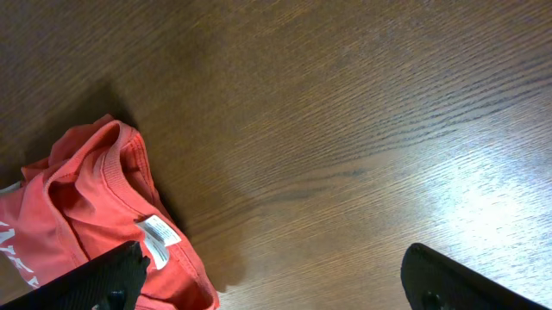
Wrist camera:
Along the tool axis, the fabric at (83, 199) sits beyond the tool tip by one hundred seven millimetres.
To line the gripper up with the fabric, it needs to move one hundred forty-seven millimetres to the left.
